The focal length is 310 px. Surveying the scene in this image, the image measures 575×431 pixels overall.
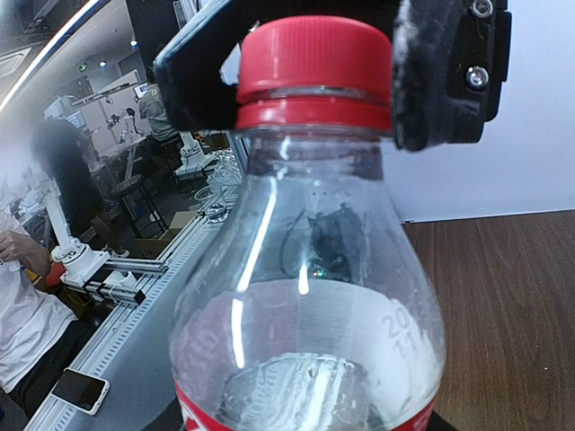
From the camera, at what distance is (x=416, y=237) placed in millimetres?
590

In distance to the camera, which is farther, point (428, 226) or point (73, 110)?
point (73, 110)

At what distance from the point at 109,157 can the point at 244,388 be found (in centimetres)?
351.7

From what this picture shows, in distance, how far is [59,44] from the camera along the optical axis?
299.2 cm

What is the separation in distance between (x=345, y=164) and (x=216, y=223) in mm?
853

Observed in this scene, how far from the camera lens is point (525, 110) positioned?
18.36 inches

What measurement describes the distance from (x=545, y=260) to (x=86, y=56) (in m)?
4.87

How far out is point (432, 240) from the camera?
1.855 ft

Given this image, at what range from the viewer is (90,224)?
88.91 inches

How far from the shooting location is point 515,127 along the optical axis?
1.616ft

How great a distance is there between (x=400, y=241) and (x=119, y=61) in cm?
441.2

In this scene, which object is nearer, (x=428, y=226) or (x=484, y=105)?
(x=484, y=105)

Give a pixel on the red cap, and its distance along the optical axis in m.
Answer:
(314, 67), 0.055 m

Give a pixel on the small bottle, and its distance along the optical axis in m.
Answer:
(305, 341), 0.056 m

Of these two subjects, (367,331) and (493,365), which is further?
(493,365)

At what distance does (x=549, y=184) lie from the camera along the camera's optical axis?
519mm

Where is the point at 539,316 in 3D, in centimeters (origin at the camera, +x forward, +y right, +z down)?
(33.7, 37.6, 15.6)

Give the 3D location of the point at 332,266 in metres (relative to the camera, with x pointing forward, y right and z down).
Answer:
(0.060, 0.008, 0.011)

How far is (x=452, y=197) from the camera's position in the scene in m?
0.62
